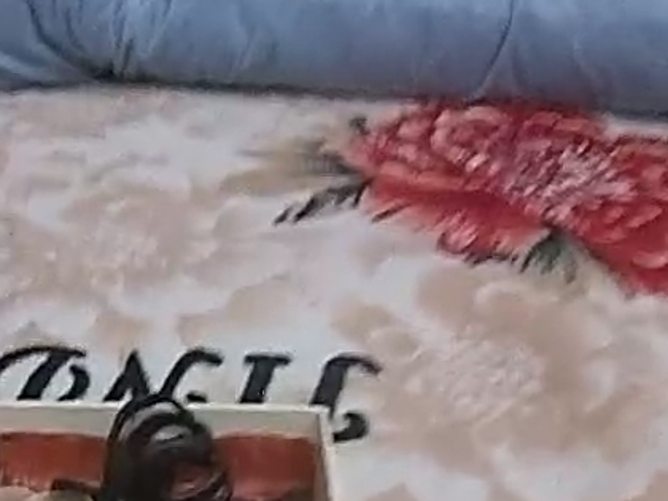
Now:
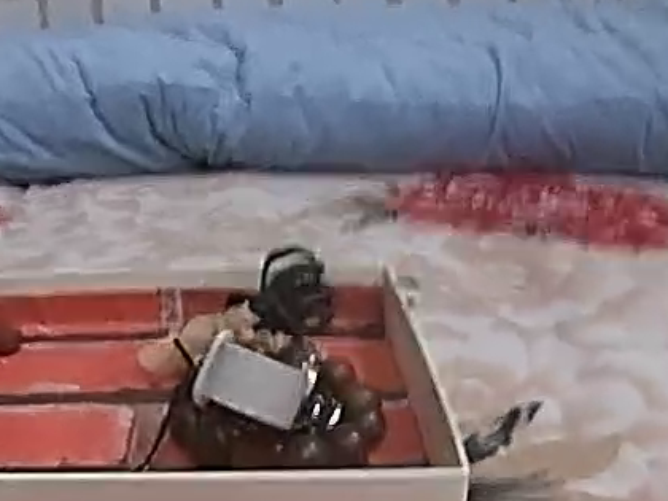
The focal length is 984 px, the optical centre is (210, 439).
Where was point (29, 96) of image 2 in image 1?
out of view
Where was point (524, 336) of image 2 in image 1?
out of view
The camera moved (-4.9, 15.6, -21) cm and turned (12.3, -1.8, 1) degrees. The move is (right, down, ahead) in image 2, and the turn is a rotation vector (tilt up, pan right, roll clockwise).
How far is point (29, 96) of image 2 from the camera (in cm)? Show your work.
Match in image 1: out of view, so can't triangulate
Estimated depth ≈ 91.8 cm
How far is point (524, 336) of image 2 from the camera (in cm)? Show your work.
Match in image 1: out of view, so can't triangulate
Estimated depth ≈ 51.4 cm
